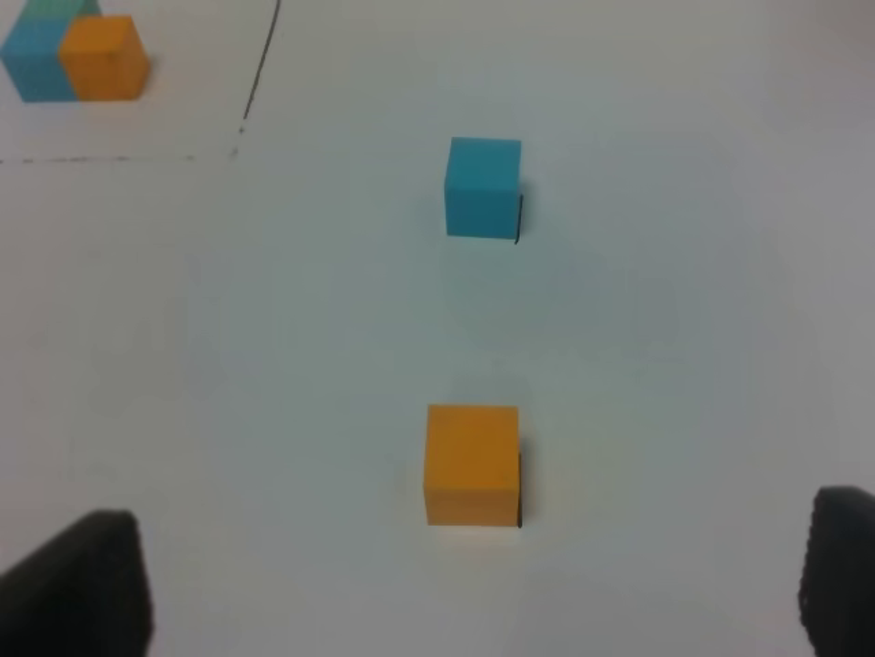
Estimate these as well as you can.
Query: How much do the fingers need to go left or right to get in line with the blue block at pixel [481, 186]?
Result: 0.032 m to the right.
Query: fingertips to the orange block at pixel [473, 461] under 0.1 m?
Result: No.
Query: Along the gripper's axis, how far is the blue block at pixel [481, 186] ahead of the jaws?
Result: About 0.358 m.
